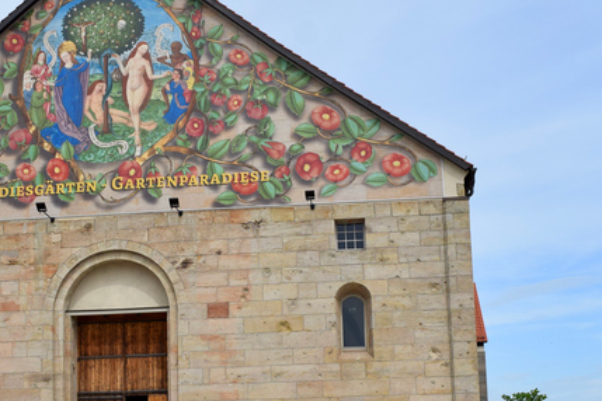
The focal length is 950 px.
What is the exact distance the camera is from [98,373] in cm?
2665

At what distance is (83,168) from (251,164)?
478 cm

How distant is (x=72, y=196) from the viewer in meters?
26.5

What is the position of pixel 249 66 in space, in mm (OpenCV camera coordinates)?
(-1448, -3730, 26621)

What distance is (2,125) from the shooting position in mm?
27231

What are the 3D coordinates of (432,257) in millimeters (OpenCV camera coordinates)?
(3474, 1498, 25028)

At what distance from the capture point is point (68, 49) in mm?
27515

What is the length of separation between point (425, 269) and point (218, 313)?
5630 mm

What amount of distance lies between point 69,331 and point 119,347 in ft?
5.07

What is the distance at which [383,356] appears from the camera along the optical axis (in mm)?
24534

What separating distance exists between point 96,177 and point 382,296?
8601 mm

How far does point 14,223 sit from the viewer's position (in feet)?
87.0

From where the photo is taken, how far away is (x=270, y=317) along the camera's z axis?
2506 centimetres

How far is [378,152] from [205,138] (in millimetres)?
4756

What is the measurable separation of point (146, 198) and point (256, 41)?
17.6 feet

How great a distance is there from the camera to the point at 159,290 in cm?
2631

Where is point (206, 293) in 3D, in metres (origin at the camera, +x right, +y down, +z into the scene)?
(-2.53, 2.51, 25.45)

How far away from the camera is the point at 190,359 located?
2509 cm
